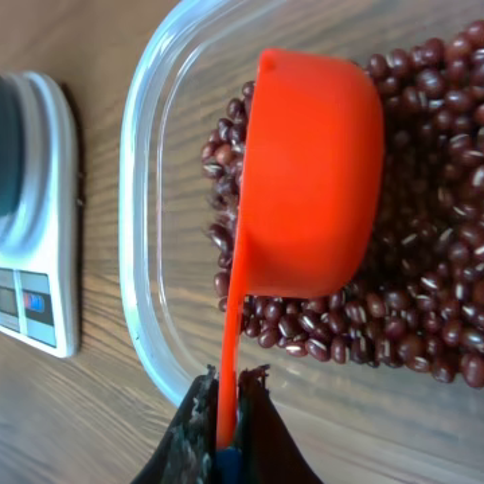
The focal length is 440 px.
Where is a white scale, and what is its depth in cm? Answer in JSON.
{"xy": [32, 274], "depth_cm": 33.2}
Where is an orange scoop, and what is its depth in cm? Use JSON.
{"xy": [311, 183], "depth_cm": 9.5}
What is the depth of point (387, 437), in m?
0.153
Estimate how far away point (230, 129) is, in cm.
14.1
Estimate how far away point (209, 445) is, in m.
0.064
